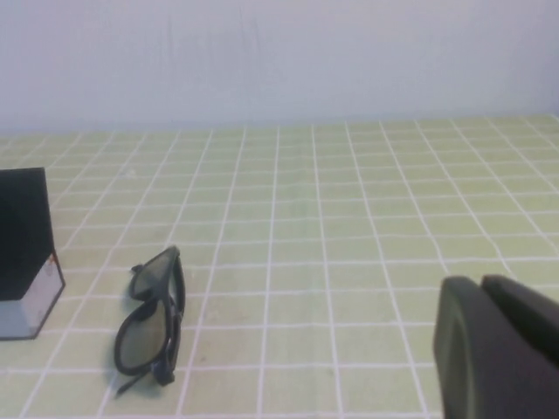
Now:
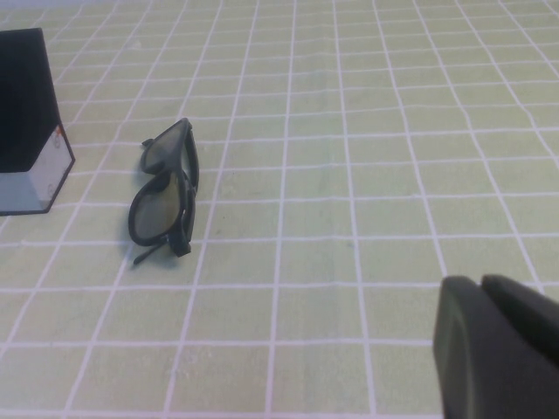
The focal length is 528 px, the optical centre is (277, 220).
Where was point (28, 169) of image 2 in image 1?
[20, 298]
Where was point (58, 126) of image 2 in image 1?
[52, 254]
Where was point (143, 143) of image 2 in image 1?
[133, 268]
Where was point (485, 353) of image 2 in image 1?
on the gripper
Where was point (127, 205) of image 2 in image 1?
[114, 332]
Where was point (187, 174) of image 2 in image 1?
[174, 299]
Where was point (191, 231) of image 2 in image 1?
[176, 359]
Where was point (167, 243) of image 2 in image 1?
[151, 373]
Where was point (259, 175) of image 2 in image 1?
[244, 300]
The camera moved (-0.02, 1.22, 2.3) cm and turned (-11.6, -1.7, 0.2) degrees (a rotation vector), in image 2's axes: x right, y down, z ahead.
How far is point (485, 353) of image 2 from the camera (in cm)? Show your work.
In image 1: it moves with the camera, so can't triangulate
Estimated depth: about 8.3 cm
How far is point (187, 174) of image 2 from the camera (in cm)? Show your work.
In image 1: (174, 299)
Lens distortion: small
Corrected for the turn = (174, 299) rotated by (11.6, 1.7, -0.2) degrees = (191, 192)
Parallax in y = 192 - 174 = 18 px
Pixels from centre = 192 - 220 = -28 px
Depth = (focal length * move down - pixels from centre * move ahead) / parallax = (528 * 1.22 - (-28) * 2.3) / 18 = (644.16 - (-64.4)) / 18 = 708.56 / 18 = 39.4 cm
